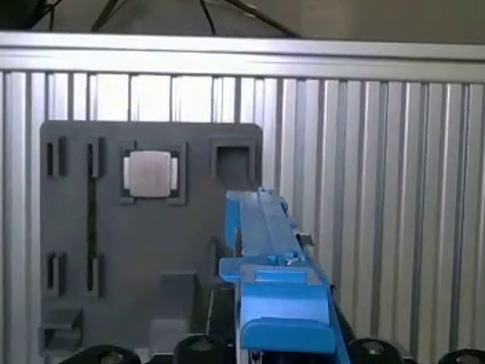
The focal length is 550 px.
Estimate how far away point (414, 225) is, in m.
0.53
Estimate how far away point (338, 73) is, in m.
0.52
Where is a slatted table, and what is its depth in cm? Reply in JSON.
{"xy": [470, 186], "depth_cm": 53.0}
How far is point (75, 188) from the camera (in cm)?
50.3
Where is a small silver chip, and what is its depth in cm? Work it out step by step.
Location: (150, 173)
Edges: (123, 174), (178, 174)
Apparent size = 178 - 123 = 55 px
Physical size ≈ 5.0 cm
Depth = focal length × physical size / apparent size = 550 × 5.0 / 55 = 50.0 cm
